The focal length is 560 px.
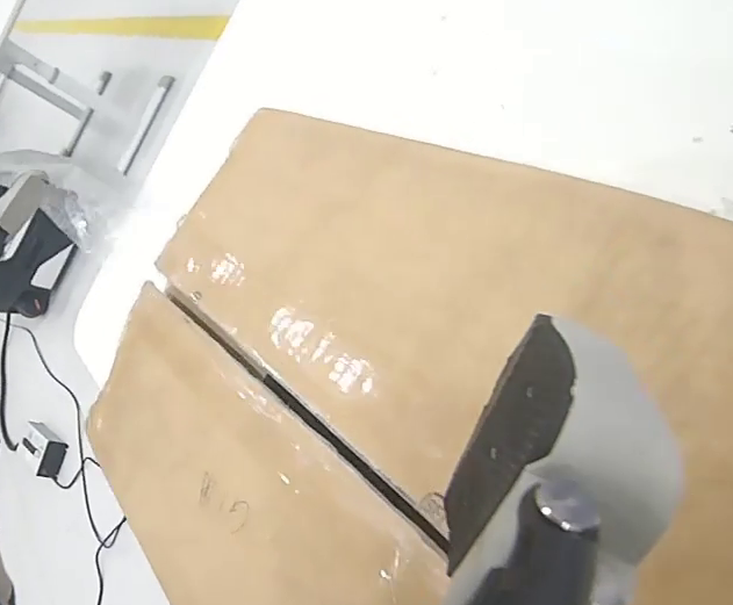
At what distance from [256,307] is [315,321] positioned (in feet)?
0.135

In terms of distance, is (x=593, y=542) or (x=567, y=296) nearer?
(x=593, y=542)

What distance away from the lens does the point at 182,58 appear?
209.6cm

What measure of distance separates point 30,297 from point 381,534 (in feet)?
7.643

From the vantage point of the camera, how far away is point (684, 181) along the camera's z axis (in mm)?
343

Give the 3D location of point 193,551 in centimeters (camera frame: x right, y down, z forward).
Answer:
(-8.0, 11.5, 24.3)

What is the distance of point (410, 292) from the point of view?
0.729 ft

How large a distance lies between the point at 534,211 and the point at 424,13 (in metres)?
0.373

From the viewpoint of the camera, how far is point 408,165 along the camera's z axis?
245mm

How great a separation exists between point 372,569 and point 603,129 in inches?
12.15

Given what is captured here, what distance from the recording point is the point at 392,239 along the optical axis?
9.31 inches

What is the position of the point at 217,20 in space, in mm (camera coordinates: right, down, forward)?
(-551, -1051, 2022)

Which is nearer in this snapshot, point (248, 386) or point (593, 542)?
point (593, 542)

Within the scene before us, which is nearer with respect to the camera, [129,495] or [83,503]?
[129,495]

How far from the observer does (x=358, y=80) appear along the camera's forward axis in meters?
0.529

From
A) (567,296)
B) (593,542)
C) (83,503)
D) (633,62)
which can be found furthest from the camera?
(83,503)

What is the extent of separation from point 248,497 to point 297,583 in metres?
0.044

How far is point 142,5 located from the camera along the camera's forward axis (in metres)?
2.567

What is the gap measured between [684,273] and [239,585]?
7.62 inches

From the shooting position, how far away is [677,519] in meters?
0.152

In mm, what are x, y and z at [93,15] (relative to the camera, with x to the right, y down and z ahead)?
(-1539, -1647, 2951)

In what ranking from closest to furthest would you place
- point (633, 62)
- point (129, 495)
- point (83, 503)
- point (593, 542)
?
point (593, 542) < point (129, 495) < point (633, 62) < point (83, 503)

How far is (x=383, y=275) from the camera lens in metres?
0.233
